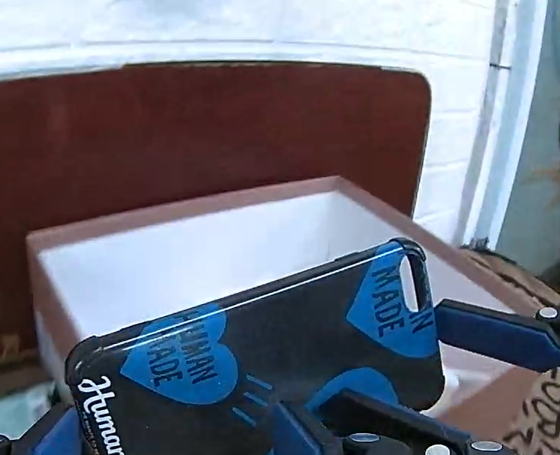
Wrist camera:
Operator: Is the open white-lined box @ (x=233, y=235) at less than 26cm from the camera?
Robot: no
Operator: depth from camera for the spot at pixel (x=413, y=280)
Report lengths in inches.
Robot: That's 7.7in.
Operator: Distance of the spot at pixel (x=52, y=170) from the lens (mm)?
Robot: Roughly 384mm.
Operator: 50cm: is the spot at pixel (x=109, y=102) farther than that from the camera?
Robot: no
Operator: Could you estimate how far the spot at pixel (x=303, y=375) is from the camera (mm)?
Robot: Looks like 172mm.
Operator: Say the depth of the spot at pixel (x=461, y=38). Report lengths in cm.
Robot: Roughly 69.8cm.
